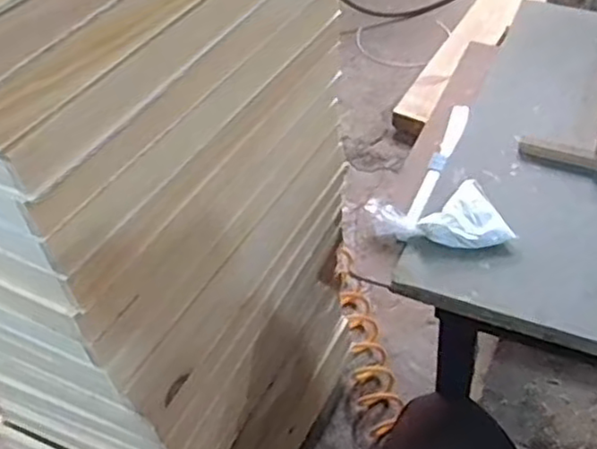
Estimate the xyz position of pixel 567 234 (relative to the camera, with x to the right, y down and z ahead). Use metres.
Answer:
(0.292, 0.011, 0.710)

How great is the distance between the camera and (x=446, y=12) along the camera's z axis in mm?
1884

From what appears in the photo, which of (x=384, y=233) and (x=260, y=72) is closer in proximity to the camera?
(x=260, y=72)

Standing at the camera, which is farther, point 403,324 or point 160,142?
point 403,324

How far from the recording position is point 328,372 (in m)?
1.06

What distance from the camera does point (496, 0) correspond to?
186.7cm

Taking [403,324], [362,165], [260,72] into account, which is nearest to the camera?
[260,72]

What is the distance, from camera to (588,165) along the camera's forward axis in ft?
2.57

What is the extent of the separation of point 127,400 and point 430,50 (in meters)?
1.42

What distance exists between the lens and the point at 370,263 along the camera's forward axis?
72.0 centimetres

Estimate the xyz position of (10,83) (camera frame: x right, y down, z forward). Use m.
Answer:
(-0.158, -0.078, 0.401)

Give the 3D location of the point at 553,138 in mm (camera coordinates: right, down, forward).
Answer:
(319, -108, 819)

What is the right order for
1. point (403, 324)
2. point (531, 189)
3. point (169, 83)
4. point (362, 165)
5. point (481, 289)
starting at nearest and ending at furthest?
point (169, 83), point (481, 289), point (531, 189), point (403, 324), point (362, 165)

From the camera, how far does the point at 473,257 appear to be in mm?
707

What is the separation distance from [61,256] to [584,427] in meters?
0.90

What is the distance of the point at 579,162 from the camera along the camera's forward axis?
31.02 inches

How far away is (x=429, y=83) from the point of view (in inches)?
63.15

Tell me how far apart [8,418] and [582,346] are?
2.056 feet

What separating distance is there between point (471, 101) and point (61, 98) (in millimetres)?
596

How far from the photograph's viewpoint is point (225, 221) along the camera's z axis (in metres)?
0.64

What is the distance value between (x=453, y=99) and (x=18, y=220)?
61.2 centimetres

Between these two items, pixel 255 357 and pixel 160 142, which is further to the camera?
pixel 255 357

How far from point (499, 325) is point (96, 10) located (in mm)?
466
